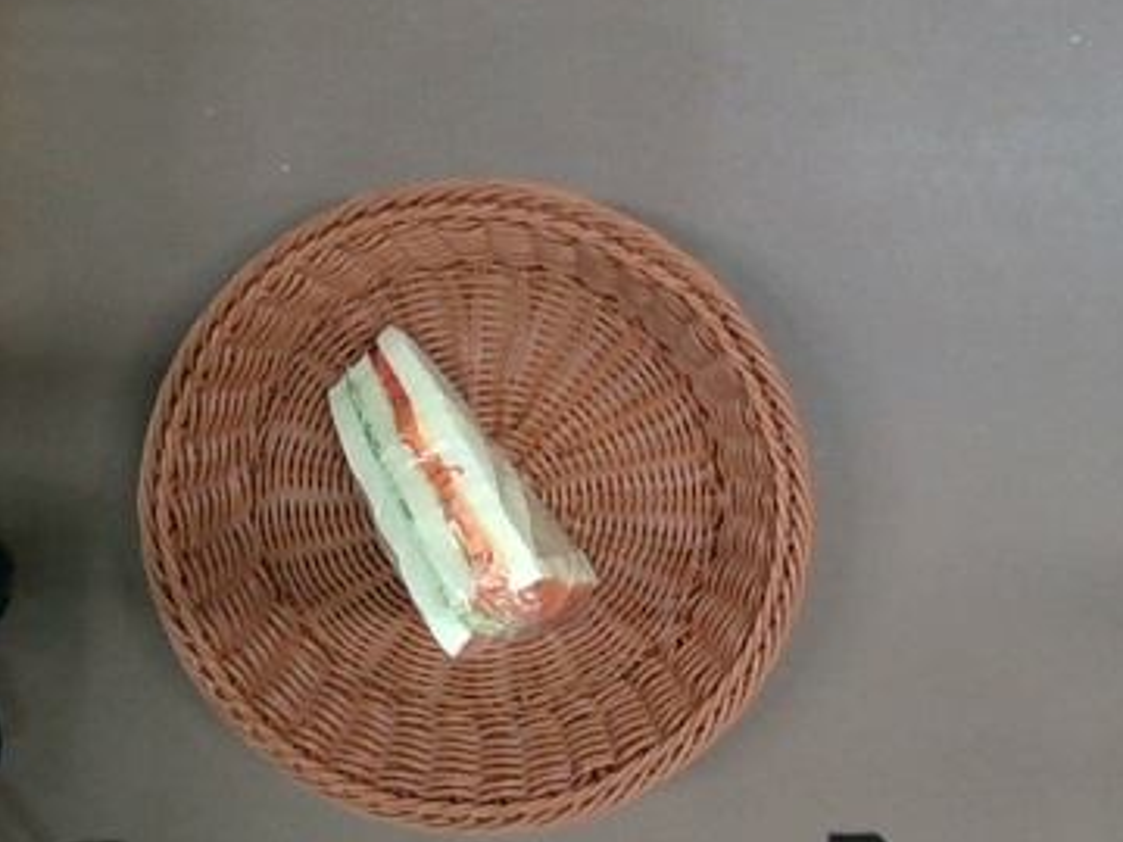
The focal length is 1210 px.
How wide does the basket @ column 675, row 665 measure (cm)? 29.6 cm
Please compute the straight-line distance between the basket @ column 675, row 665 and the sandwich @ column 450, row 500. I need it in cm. 15.4 cm
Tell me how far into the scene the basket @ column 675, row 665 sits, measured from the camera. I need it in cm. 57.3 cm
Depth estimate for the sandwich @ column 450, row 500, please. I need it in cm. 48.7 cm
